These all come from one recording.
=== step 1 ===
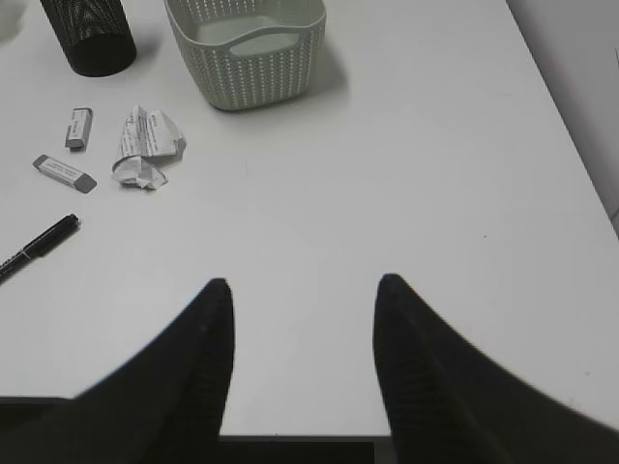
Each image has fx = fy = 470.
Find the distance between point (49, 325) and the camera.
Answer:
around 362 mm
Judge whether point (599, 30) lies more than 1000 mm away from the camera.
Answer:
no
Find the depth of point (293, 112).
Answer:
around 505 mm
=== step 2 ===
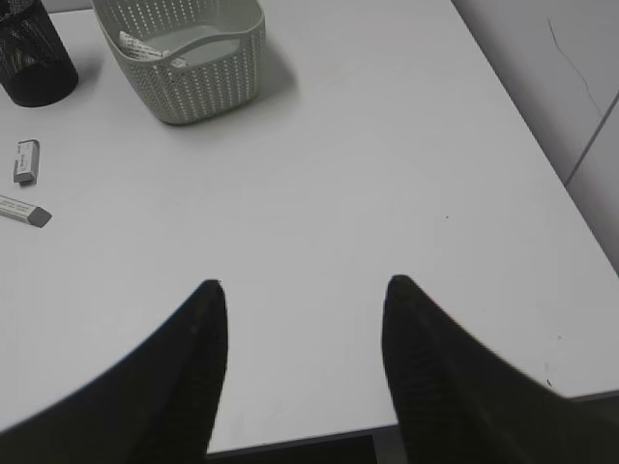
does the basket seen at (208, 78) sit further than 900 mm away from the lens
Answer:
no
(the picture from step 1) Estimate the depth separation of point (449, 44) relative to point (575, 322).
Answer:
around 213 mm
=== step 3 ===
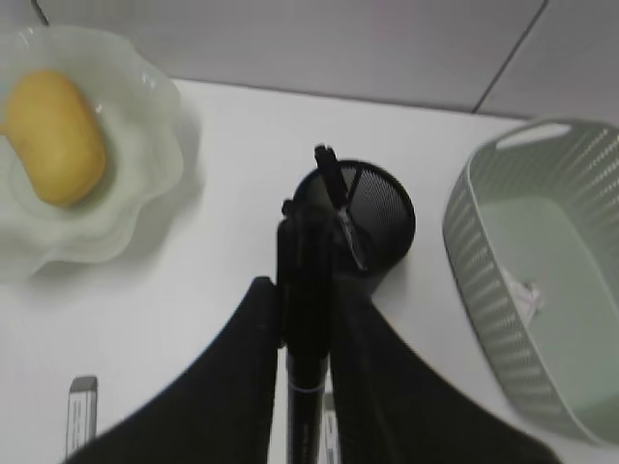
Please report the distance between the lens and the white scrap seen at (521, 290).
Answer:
around 356 mm
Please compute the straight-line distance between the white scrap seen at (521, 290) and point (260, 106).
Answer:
around 272 mm
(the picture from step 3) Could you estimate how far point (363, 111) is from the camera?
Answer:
around 445 mm
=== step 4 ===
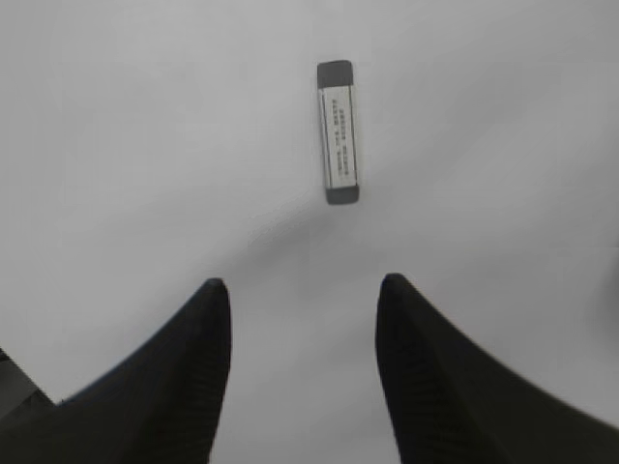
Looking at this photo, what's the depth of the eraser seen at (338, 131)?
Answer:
around 205 mm
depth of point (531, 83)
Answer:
around 204 mm
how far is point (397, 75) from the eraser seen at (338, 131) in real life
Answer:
around 34 mm
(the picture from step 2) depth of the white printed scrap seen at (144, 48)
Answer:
around 520 mm
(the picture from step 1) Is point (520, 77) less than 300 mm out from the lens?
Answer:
no
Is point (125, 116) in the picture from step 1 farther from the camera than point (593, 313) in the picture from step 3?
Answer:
yes
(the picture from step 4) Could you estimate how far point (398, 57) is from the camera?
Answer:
around 200 mm
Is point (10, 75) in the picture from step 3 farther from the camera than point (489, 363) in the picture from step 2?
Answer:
yes
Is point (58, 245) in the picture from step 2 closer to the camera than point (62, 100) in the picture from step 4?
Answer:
no
